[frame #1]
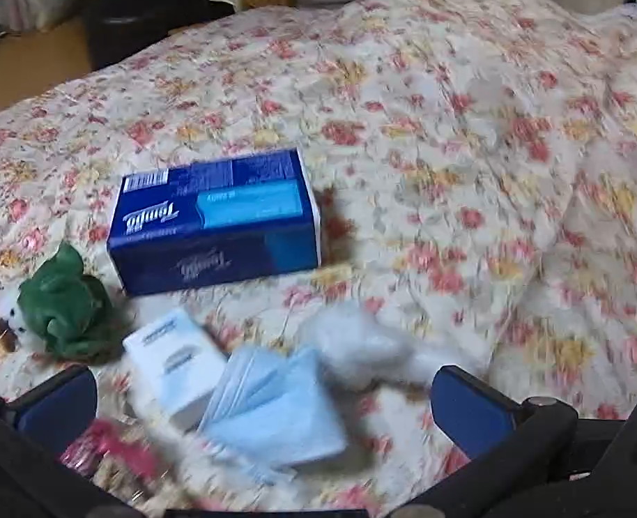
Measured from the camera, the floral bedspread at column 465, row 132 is 541 mm away.
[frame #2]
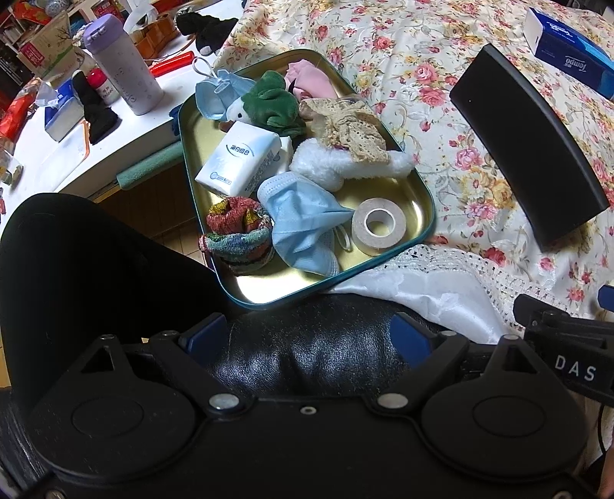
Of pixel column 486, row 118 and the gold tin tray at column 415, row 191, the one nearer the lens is pixel column 486, row 118.
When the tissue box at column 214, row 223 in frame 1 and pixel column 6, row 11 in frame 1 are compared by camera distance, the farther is pixel column 6, row 11 in frame 1.
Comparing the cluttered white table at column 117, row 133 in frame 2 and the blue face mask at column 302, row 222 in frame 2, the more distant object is the cluttered white table.
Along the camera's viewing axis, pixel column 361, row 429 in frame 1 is 302 mm out.
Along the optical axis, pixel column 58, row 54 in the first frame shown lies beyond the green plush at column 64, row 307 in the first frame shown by 1446 mm.
